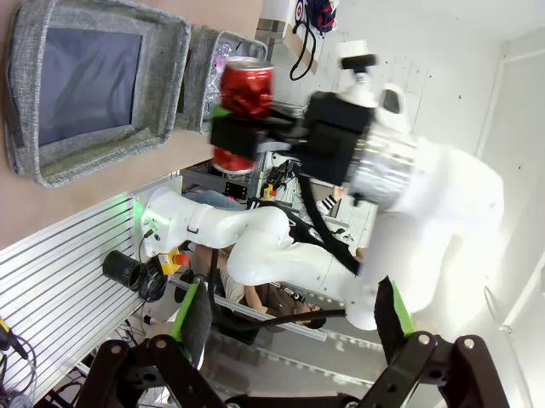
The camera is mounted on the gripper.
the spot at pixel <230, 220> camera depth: 0.83 meters.
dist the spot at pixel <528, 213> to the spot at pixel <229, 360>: 3.12 meters.
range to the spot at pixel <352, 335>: 3.42 meters.
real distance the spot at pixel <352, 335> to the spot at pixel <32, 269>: 3.55 meters.
